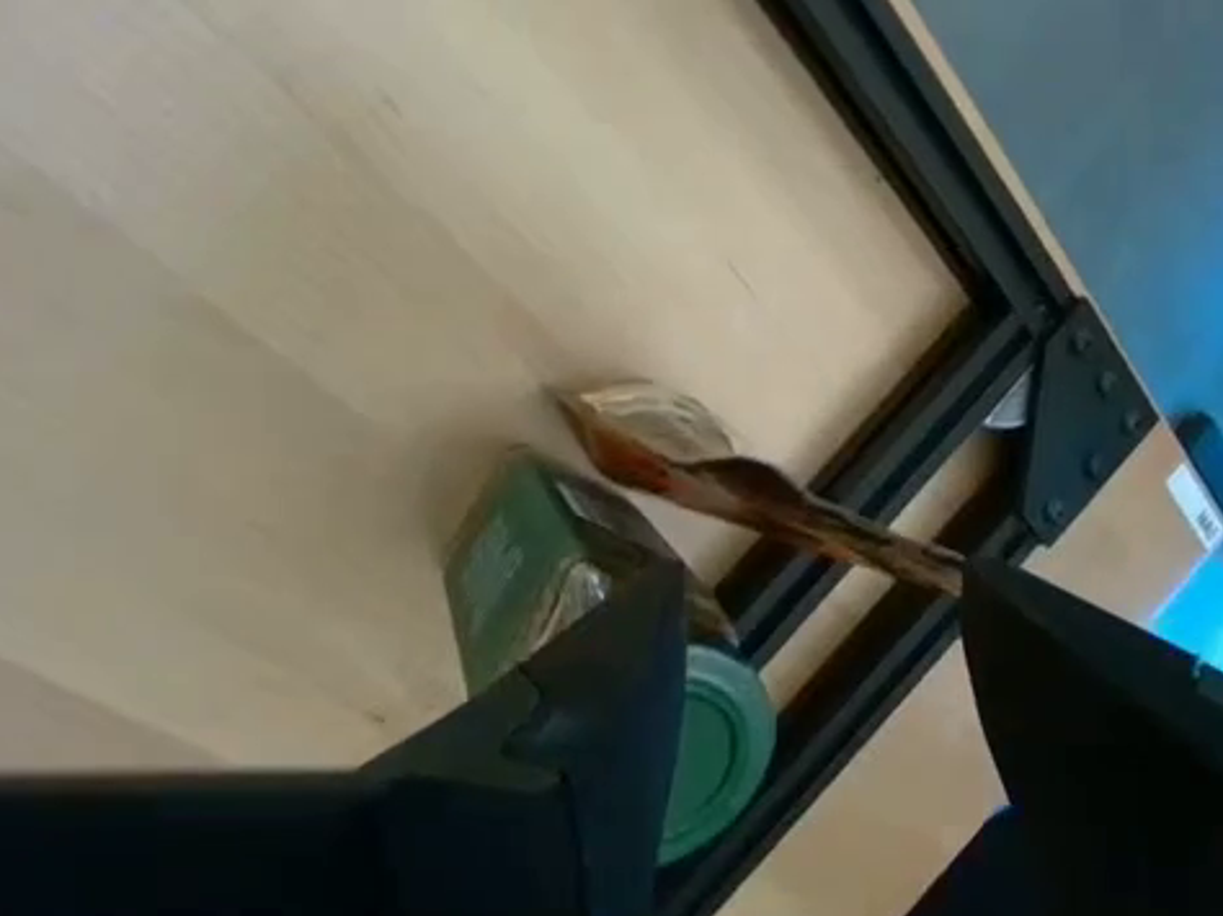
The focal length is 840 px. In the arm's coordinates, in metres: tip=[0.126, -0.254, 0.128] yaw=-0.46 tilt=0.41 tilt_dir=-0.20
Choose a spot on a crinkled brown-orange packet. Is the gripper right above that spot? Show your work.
Crinkled brown-orange packet: at (697, 460)
Where the gripper would land: (597, 425)
Gap right in the picture ≈ 0.018 m
Gap up in the picture ≈ -0.005 m
Picture right, in the arm's axes = (cos(yaw), sin(yaw)) = (cos(-0.46), sin(-0.46)) = (0.896, -0.444)
Picture up, in the arm's axes = (-sin(yaw), cos(yaw)) = (0.444, 0.896)
Move = gap right · picture right + gap up · picture up = 0.018 · (0.896, -0.444) + (-0.005) · (0.444, 0.896) = (0.014, -0.012) m
New position = tip + move = (0.126, -0.254) + (0.014, -0.012) = (0.140, -0.266) m
Length of the move = √(0.014² + (-0.012)²) = 0.018 m
Lined up (within 0.02 m)? 0.018 < 0.02, so yes
